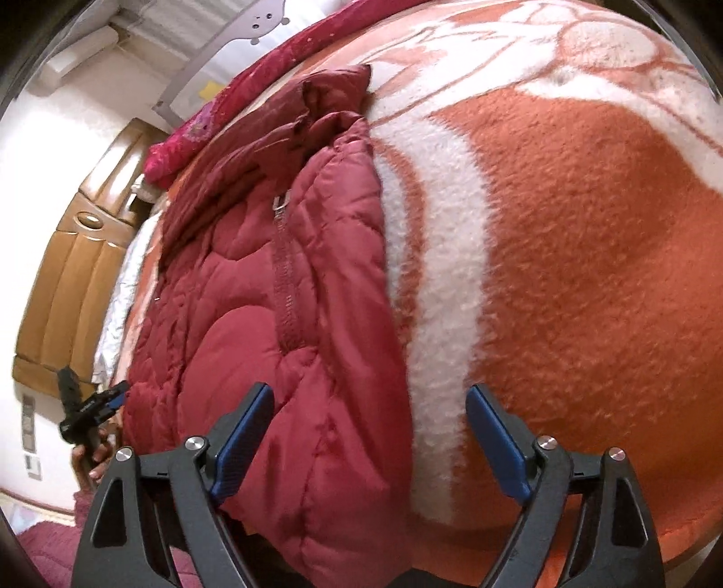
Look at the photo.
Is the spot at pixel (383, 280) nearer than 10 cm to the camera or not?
no
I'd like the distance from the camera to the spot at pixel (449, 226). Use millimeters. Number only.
154
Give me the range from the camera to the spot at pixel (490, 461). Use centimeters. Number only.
7.9
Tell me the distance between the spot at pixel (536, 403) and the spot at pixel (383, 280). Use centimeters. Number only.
9.1
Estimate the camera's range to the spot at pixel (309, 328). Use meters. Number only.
0.154
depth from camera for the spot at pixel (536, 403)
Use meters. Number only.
0.099
